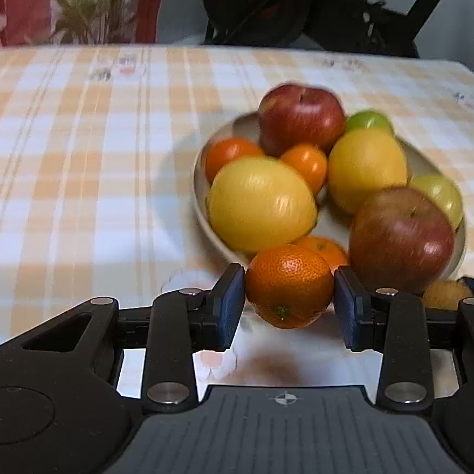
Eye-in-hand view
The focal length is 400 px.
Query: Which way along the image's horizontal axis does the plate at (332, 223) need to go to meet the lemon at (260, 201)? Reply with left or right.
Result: left
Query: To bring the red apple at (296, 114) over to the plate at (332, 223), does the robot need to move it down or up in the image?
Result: down
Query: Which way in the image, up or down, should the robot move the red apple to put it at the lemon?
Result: down
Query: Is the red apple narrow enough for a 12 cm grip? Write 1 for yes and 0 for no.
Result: 1
